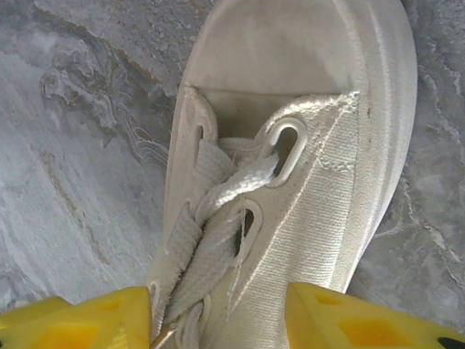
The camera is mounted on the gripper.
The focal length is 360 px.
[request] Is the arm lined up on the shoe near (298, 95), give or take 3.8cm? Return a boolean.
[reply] false
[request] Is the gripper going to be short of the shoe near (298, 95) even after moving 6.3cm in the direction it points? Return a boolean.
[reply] false
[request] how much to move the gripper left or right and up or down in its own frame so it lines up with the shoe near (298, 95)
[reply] right 2.6cm, up 4.4cm
